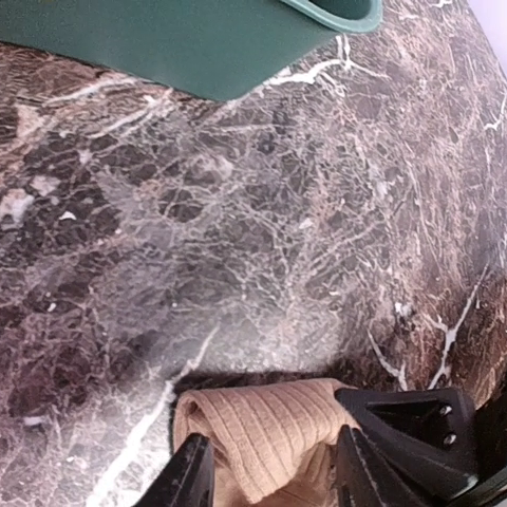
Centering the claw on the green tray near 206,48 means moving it 2.5 cm to the left and 10.8 cm up.
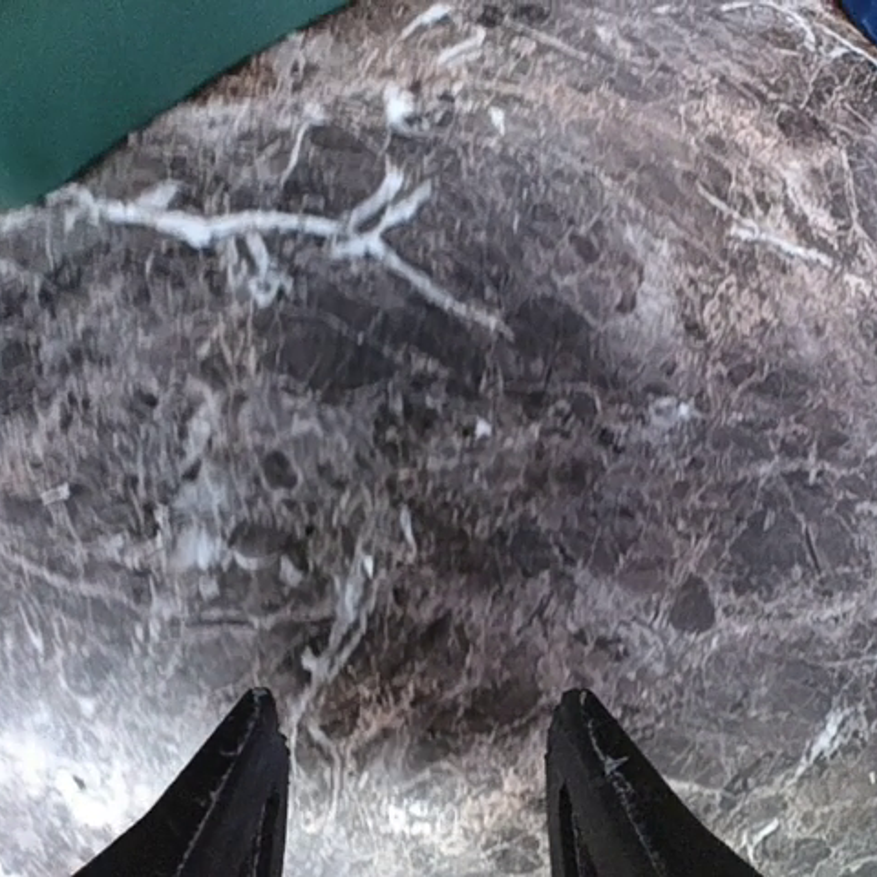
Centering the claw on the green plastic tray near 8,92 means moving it 9.1 cm to the left and 11.2 cm up.
